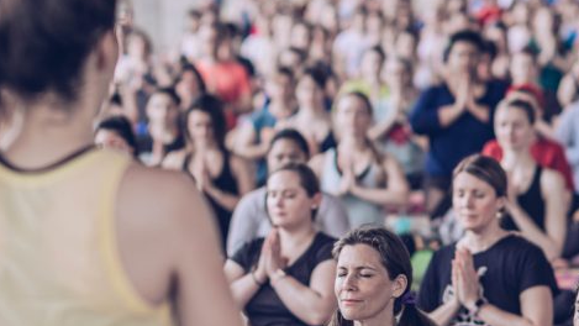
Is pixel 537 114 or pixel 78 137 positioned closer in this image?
pixel 78 137

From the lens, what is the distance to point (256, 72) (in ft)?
41.3

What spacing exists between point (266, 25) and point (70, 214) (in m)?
12.3

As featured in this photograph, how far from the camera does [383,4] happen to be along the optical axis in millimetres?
17051

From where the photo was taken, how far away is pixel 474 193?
4.74 meters

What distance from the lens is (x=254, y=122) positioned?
28.8 ft

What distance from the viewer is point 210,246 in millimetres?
1801

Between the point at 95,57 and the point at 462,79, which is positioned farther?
the point at 462,79

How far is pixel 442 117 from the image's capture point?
25.7 ft

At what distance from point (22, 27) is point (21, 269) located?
336mm

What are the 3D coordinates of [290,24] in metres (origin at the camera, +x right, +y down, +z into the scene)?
(0.01, -1.38, 12.94)

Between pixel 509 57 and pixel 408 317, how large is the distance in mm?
7332

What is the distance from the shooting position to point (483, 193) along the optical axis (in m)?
4.73

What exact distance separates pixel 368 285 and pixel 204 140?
10.8ft

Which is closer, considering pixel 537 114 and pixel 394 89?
pixel 537 114

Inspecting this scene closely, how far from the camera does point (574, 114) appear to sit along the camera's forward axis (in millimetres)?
8199

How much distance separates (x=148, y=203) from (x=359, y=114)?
17.5 feet

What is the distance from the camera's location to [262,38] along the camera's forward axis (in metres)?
13.8

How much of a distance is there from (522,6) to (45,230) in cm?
1236

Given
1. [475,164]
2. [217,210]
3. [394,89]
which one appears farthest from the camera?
[394,89]

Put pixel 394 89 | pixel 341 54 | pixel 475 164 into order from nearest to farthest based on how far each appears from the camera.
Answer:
1. pixel 475 164
2. pixel 394 89
3. pixel 341 54

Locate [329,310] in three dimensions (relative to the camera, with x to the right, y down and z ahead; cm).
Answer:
(15, 54, 480)

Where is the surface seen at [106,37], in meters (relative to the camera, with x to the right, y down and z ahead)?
(-0.26, -0.18, 1.83)
